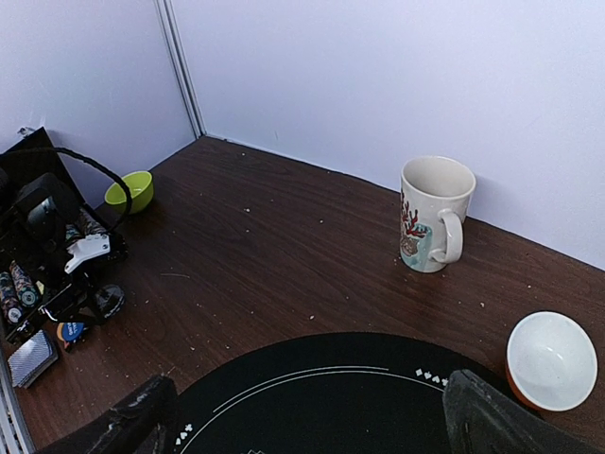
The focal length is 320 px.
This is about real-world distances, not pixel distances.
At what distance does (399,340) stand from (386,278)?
0.096 meters

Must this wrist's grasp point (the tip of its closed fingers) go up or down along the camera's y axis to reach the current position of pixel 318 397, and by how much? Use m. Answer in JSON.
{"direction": "down", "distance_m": 0.131}

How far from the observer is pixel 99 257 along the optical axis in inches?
14.62

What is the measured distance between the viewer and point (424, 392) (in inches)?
11.71

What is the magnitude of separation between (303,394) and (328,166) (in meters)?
0.450

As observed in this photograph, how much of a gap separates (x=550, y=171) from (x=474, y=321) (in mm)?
240

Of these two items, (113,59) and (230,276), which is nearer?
(230,276)

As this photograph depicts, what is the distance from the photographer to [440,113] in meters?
0.431

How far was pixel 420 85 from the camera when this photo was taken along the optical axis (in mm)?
427

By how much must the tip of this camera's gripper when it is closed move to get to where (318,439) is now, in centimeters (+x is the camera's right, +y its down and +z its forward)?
(1.0, 16.3, 18.4)

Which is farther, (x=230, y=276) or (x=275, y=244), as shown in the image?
(x=275, y=244)

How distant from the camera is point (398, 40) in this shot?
1.320 feet

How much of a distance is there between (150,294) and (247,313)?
0.165 meters

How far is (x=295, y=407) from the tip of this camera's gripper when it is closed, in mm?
255

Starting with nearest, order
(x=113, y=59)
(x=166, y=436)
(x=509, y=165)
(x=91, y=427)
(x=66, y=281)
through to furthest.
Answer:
1. (x=91, y=427)
2. (x=166, y=436)
3. (x=66, y=281)
4. (x=509, y=165)
5. (x=113, y=59)

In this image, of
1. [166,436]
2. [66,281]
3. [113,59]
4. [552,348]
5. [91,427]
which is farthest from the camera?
[113,59]

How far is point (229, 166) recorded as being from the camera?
27.33 inches

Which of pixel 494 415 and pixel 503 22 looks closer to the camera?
pixel 494 415

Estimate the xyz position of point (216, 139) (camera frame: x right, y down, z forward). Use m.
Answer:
(-0.239, -0.226, 0.815)

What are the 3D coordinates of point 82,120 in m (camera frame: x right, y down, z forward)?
(-0.529, -0.245, 0.605)

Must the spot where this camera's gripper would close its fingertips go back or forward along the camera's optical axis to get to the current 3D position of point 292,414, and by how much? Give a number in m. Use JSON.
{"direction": "forward", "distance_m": 0.208}

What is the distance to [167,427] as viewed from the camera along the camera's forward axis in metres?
0.081

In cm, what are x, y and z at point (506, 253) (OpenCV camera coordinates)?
(30.3, 4.5, 42.2)

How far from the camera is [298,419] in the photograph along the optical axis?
0.295 meters

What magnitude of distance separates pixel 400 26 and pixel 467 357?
1.456 feet

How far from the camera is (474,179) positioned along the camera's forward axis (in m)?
0.340

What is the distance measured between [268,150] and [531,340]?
2.076ft
